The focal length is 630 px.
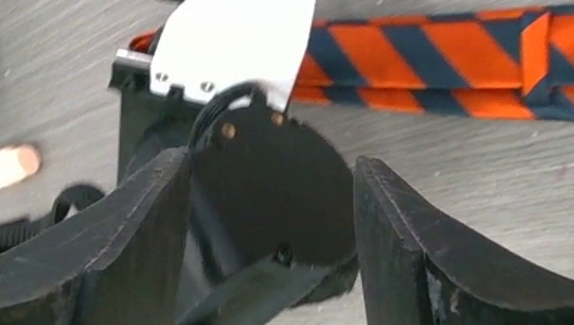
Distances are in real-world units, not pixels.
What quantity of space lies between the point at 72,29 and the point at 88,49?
2.5 centimetres

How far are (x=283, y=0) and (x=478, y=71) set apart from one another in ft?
0.420

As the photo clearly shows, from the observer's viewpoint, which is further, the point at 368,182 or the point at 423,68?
the point at 423,68

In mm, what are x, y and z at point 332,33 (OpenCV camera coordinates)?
(26, -75, 359)

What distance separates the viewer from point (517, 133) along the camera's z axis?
0.322 meters

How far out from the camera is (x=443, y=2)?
0.332m

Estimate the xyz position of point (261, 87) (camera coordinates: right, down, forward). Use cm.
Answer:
(-1.0, -3.0, 24.5)

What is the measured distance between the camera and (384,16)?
1.153ft

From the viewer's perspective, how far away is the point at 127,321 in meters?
0.091

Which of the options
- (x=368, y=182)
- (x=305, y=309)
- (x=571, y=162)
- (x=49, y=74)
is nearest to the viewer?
(x=368, y=182)

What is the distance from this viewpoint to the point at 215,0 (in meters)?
0.230

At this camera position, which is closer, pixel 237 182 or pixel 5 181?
pixel 237 182

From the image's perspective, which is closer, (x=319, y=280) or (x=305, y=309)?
(x=319, y=280)

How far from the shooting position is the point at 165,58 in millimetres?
249

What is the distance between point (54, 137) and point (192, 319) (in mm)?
384

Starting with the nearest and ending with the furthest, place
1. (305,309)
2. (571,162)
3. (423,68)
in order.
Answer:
1. (571,162)
2. (423,68)
3. (305,309)

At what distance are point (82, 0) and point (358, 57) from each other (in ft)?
0.824

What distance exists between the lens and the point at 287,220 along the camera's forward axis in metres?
0.172

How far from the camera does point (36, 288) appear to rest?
0.244 ft

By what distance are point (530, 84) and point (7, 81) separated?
44.0 centimetres

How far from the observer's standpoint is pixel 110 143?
1.582ft

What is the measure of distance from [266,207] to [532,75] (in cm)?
18.8

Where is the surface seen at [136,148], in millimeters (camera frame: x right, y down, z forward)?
(-69, -7, 283)
